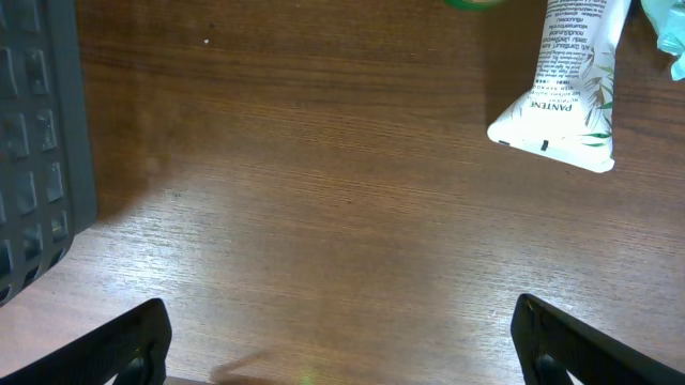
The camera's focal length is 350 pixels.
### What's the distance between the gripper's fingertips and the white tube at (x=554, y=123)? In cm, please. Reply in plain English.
From the end effector fingertips to the white tube at (x=554, y=123) it is 18.3 cm.

